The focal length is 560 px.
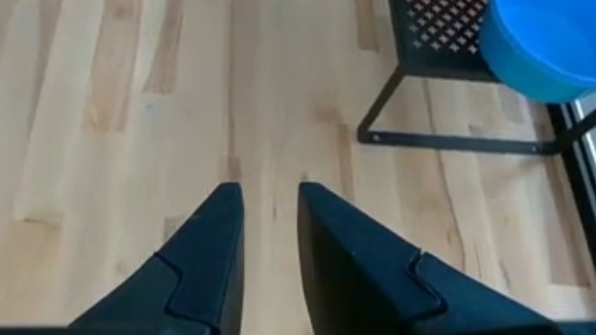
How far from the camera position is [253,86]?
1.867 ft

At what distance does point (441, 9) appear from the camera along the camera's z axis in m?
0.483

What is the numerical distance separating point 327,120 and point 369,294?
50.2cm

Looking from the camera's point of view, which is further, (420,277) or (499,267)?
(499,267)

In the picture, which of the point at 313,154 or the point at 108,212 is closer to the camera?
the point at 108,212

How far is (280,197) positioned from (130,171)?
141 mm

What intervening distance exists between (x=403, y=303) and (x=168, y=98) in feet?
1.645

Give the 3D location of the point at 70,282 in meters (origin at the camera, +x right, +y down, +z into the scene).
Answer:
(-0.187, 0.095, 0.448)

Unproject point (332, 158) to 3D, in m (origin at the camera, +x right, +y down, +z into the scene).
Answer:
(0.031, -0.010, 0.554)

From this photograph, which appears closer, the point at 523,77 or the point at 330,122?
the point at 523,77

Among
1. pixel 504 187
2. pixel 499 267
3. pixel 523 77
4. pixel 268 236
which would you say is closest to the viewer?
pixel 523 77

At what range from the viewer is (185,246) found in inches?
3.03

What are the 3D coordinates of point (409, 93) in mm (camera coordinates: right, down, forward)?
(117, -81, 609)

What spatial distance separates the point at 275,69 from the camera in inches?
23.02

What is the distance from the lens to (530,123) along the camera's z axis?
62.7 centimetres

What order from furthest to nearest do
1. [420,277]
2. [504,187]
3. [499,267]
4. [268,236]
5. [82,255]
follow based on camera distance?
1. [504,187]
2. [499,267]
3. [268,236]
4. [82,255]
5. [420,277]

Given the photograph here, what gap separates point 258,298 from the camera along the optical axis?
481 millimetres

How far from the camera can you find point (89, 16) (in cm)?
56.1

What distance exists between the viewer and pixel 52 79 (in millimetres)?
520

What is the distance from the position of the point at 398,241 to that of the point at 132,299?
3.9 centimetres

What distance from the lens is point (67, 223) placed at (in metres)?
0.467

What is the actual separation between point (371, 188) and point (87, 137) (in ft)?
0.898

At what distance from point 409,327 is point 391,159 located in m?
0.512
